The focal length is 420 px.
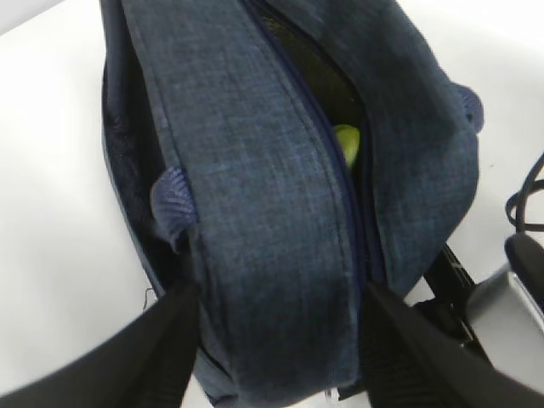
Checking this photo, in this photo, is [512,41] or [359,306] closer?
[359,306]

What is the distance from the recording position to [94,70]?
0.41m

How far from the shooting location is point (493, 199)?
34.8 cm

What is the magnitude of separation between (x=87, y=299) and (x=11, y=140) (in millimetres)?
170

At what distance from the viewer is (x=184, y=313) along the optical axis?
98 millimetres

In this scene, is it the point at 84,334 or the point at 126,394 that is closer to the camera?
the point at 126,394

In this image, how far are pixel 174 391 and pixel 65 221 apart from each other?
10.96 inches

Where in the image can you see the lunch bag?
[256, 170]

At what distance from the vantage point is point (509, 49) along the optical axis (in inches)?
16.89

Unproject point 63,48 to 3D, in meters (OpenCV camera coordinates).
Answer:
(-0.211, -0.143, 0.428)

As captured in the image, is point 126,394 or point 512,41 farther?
point 512,41

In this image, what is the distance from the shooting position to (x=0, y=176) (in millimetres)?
353

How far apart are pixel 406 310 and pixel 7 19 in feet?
1.68

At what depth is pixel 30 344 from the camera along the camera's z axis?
28.9 centimetres

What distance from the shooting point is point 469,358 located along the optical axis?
0.08m

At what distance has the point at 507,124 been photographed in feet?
1.26

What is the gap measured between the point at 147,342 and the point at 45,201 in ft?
1.00

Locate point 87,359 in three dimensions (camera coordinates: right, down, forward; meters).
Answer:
(-0.033, 0.030, 0.075)
